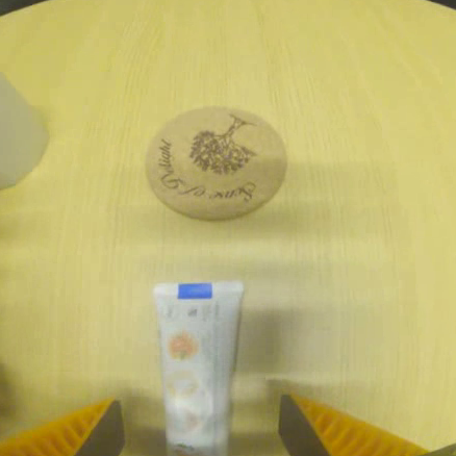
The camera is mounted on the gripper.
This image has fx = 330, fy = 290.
Between the white toothpaste tube located at 201,437 and the round coaster located at 214,161, the one lying at greater depth is the round coaster.
To fit around the round coaster located at 214,161, the fingers should spread 9 centimeters.
A straight line from the round coaster located at 214,161 to the white toothpaste tube located at 201,437 would be 18 centimeters long.
